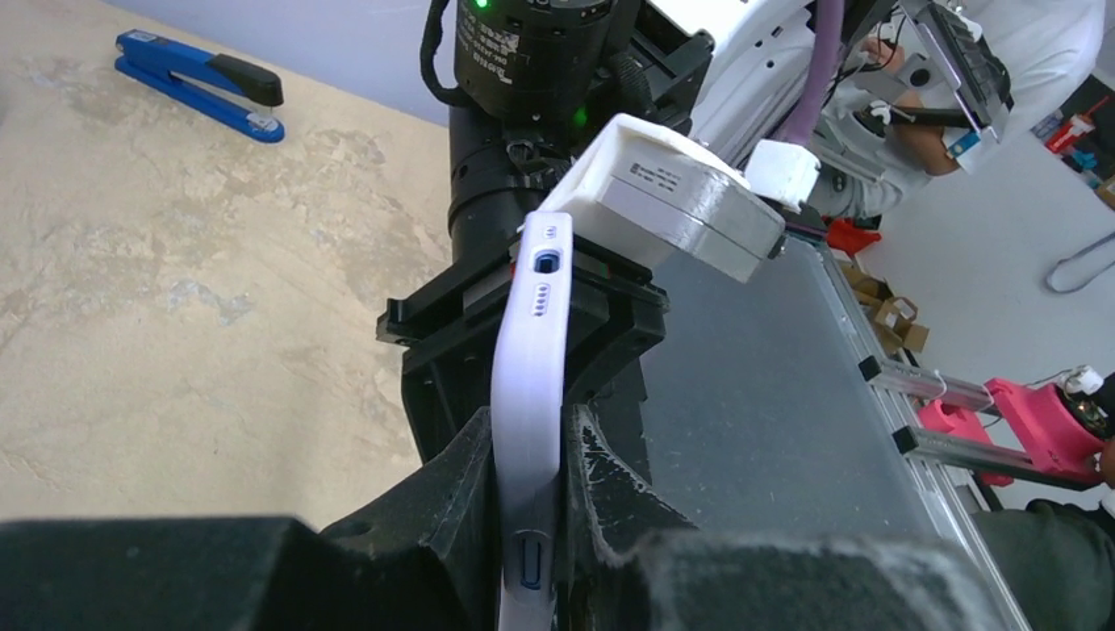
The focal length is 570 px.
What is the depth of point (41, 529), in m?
0.033
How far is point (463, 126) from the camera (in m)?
0.252
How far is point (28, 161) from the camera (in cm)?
43.1
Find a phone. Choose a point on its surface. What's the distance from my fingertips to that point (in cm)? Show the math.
Where the fingertips would meet: at (536, 416), depth: about 14.8 cm
Phone: at (527, 367), depth: about 9.4 cm
Ahead = object depth - fingertip depth = 9.4 - 14.8 = -5.4 cm
Right of the fingertips: about 0.1 cm
Down from the fingertips: about -1.7 cm
Straight-line distance = sqrt(ahead^2 + right^2 + down^2) = sqrt((-5.4)^2 + 0.1^2 + (-1.7)^2) = 5.7 cm
